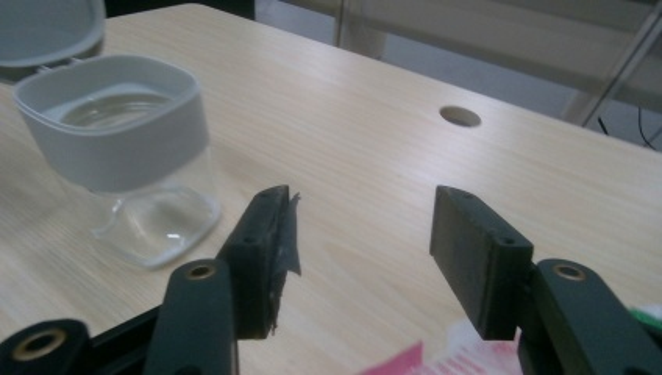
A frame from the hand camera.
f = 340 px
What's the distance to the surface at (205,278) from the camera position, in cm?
around 6.4cm

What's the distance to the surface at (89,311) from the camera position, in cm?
around 19.2cm

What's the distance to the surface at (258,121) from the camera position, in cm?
around 35.7cm

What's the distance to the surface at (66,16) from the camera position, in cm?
around 18.6cm

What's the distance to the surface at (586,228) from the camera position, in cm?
around 28.6cm

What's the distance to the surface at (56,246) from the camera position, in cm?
around 22.2cm

